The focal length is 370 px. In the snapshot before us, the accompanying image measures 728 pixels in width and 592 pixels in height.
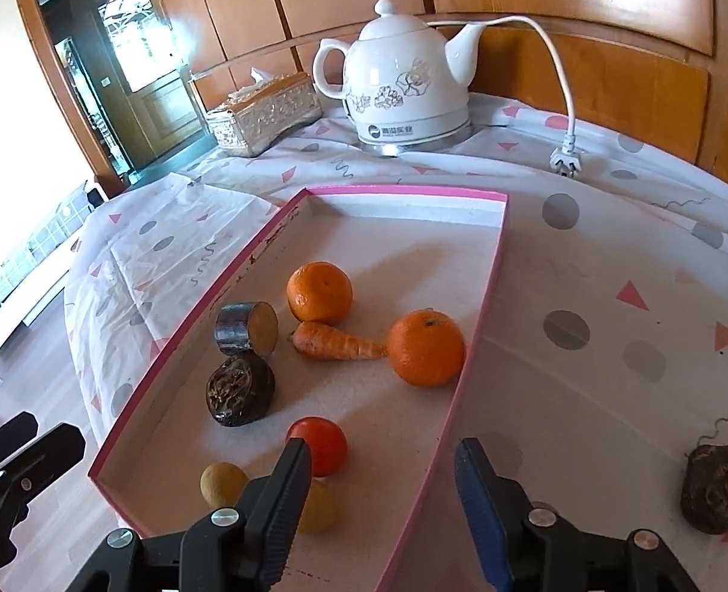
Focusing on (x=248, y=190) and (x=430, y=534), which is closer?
(x=430, y=534)

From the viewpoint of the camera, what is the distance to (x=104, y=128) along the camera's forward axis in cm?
303.0

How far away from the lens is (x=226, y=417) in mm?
188

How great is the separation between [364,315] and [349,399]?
6.1 centimetres

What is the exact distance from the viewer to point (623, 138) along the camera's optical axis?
31.0 centimetres

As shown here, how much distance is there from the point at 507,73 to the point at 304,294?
1.348ft

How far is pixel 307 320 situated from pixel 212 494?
4.54 inches

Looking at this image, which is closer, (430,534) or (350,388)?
(430,534)

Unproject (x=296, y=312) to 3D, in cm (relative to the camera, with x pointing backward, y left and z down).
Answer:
(-22.4, 4.1, 1.0)

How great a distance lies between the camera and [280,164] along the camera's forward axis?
47.7 centimetres

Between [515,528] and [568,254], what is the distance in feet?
0.747

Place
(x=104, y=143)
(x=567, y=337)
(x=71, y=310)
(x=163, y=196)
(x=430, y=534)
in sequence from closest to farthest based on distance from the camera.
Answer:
(x=430, y=534) → (x=567, y=337) → (x=71, y=310) → (x=163, y=196) → (x=104, y=143)

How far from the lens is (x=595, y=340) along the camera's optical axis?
18.8 cm

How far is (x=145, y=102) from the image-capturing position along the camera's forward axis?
3.194m

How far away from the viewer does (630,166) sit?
31.2cm

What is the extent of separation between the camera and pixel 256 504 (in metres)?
0.076

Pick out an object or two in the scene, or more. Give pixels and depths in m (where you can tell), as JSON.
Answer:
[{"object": "carrot", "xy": [337, 341], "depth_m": 0.208}, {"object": "pink-rimmed tray", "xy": [475, 310]}]

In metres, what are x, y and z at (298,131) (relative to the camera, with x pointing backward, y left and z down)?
(-0.594, 0.115, -0.291)
